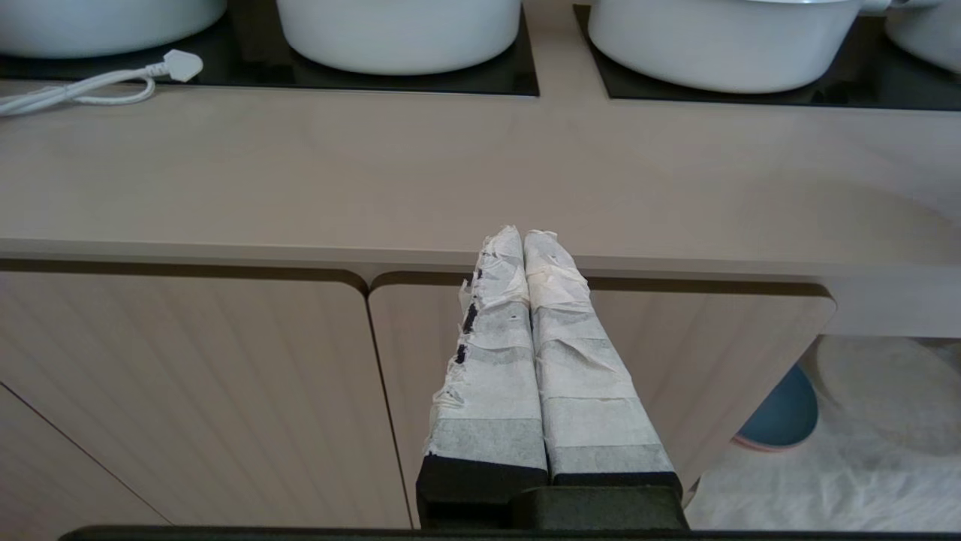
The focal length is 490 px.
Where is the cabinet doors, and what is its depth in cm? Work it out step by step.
Position in the image: (188, 391)
Endpoints: (16, 394), (384, 400)
Apparent size = √((384 - 16)² + (400 - 394)²) = 368 px
Actual size ≈ 42.4 cm
Depth = focal length × actual size / apparent size = 490 × 42.4 / 368 = 56.5 cm
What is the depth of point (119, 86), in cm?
55.7
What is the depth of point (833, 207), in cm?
44.2
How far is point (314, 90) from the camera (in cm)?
57.4
